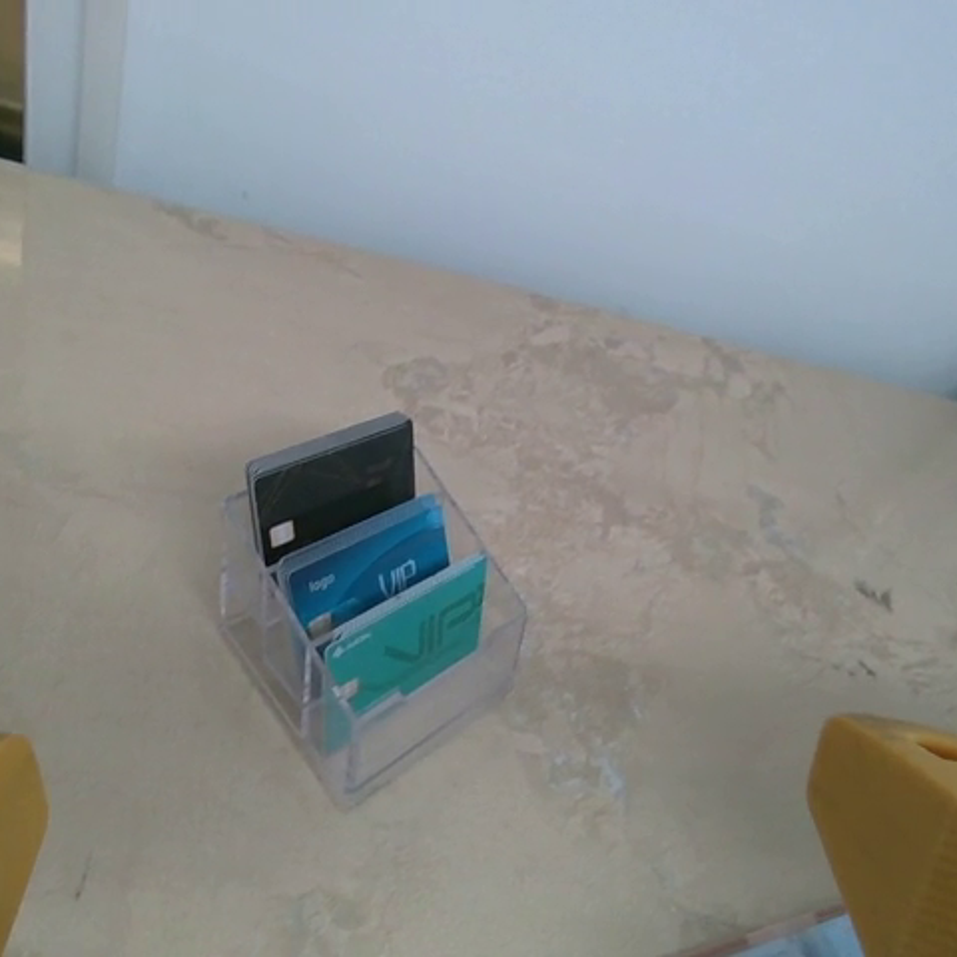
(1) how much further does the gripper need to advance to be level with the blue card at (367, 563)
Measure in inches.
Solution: 8.1 in.
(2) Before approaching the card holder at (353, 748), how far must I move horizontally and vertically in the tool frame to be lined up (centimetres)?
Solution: Left: 2.3 cm, down: 14.9 cm.
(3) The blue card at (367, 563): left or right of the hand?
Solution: Left.
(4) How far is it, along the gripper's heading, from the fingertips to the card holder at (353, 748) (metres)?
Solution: 0.147 m.
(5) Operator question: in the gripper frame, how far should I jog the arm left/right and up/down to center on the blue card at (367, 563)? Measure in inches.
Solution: Left: 0.8 in, down: 4.1 in.
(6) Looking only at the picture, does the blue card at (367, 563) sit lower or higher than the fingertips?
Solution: Higher.
